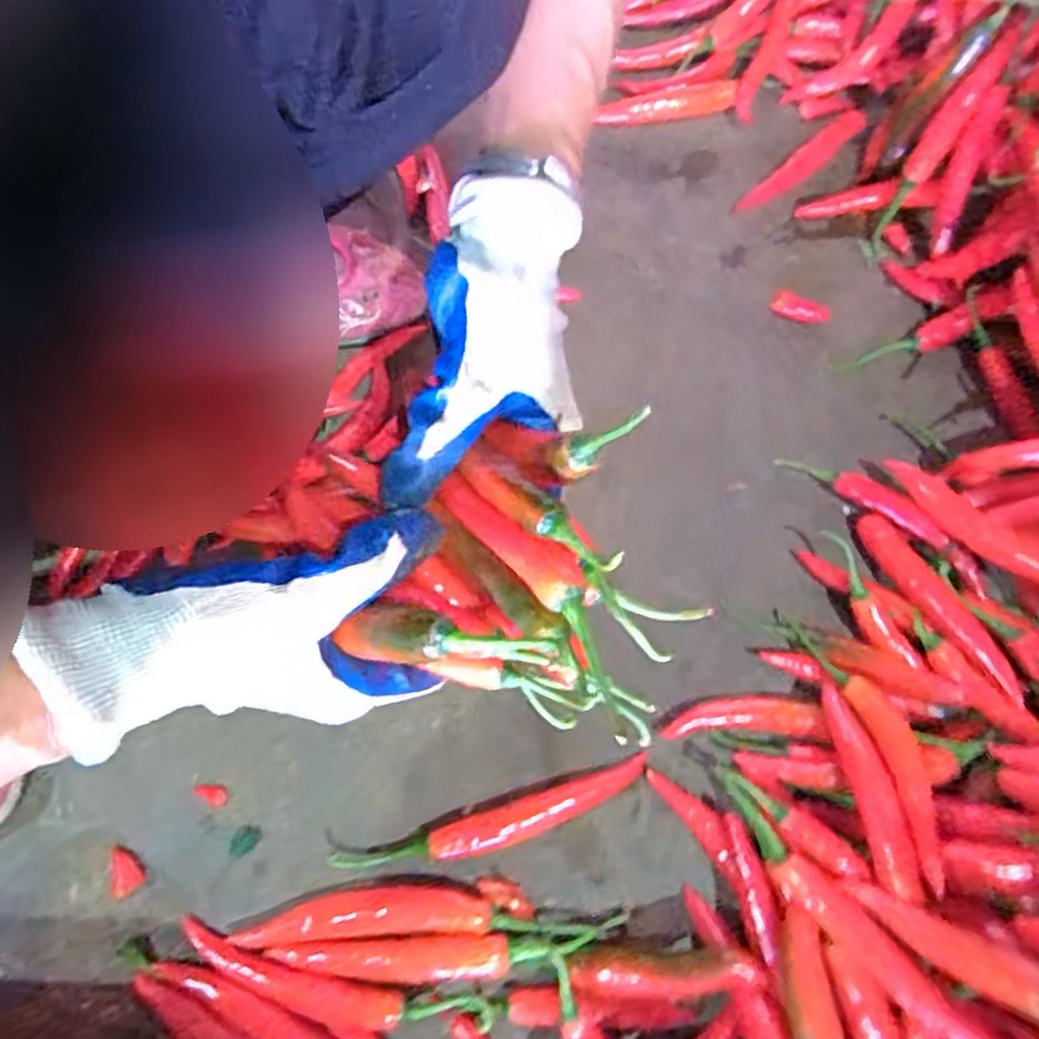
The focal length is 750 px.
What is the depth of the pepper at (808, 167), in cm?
61.5
